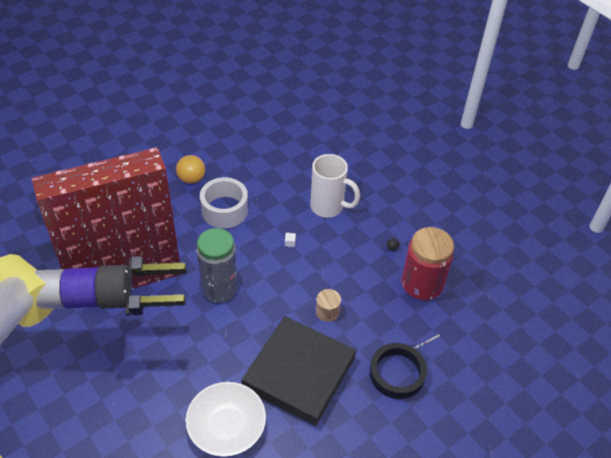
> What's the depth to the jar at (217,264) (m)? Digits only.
1.31
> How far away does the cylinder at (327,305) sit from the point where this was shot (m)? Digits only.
1.36
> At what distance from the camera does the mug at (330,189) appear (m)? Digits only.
1.48
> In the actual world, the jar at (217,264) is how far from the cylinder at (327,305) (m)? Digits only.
0.21
